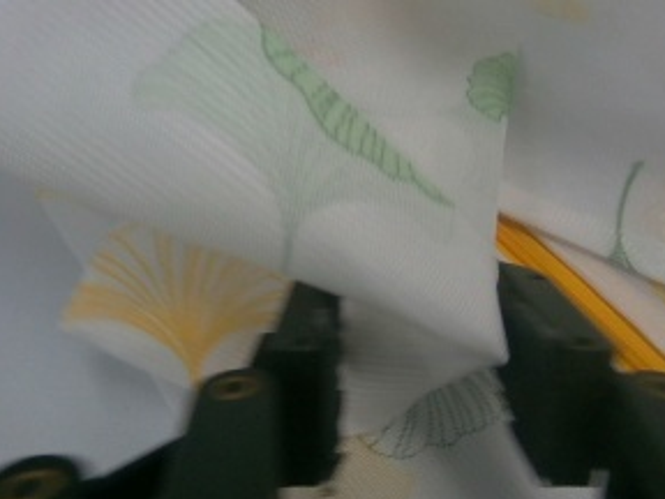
Quick check: width of the green ginkgo leaf at pixel (492,72)?
(A) 1.3 cm
(B) 2.3 cm
A
Of the orange strip at pixel (525,248) and the green ginkgo leaf at pixel (492,72), which lies nearer to the camera?
(A) the green ginkgo leaf
(B) the orange strip
B
